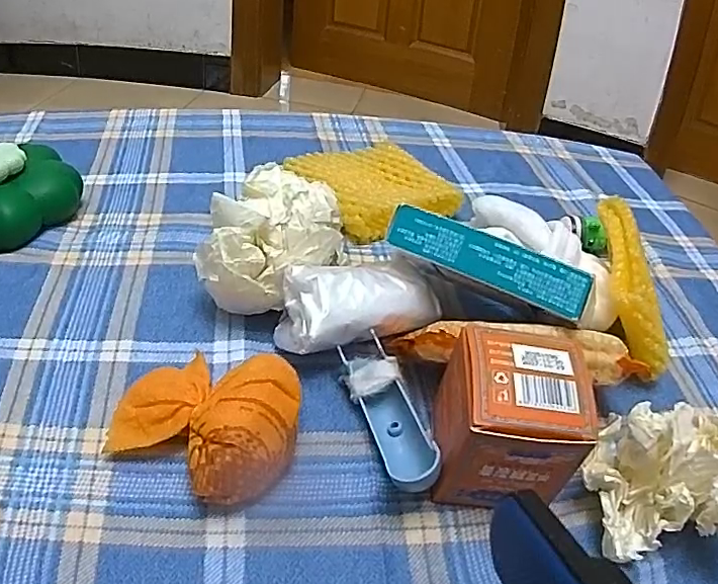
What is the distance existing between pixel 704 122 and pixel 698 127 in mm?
28

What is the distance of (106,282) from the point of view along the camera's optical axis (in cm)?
27.3

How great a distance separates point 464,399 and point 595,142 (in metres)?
1.81

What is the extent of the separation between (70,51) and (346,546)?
7.078 ft

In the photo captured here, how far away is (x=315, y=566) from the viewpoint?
0.18m

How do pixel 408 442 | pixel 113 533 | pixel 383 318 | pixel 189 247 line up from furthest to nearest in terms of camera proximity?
pixel 189 247 → pixel 383 318 → pixel 408 442 → pixel 113 533

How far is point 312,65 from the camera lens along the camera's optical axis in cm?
211.2

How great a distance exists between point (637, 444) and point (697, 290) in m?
0.19

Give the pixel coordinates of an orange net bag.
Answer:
[233,429]

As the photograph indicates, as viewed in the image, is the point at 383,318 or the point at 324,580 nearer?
the point at 324,580

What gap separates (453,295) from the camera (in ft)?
0.93

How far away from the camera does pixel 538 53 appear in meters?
1.67

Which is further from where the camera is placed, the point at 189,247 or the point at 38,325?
the point at 189,247

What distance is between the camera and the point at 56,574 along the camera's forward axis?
0.530 feet

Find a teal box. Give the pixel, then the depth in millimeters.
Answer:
(490, 255), 241 millimeters

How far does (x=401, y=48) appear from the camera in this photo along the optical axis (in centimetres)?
197.8

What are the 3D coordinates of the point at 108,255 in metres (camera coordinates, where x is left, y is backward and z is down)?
(0.123, -0.290, -0.019)

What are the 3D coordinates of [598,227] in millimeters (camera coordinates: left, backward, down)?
(-140, -342, -37)

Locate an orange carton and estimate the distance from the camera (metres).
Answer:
(521, 414), 0.180 metres

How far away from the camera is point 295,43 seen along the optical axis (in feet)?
6.84
